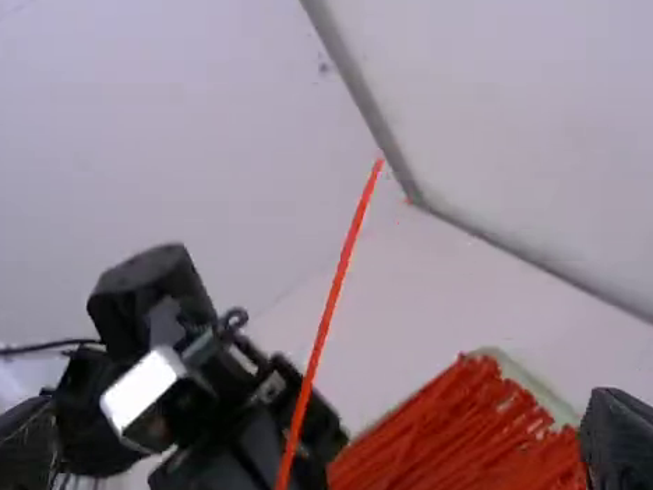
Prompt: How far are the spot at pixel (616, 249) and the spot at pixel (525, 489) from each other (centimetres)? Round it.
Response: Estimated: 27 centimetres.

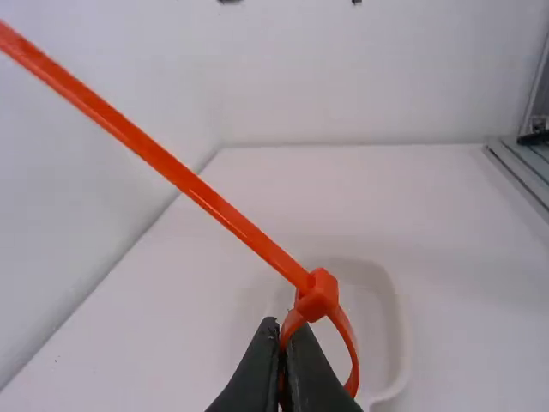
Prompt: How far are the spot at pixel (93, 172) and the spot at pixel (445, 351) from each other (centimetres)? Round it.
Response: Estimated: 52 centimetres.

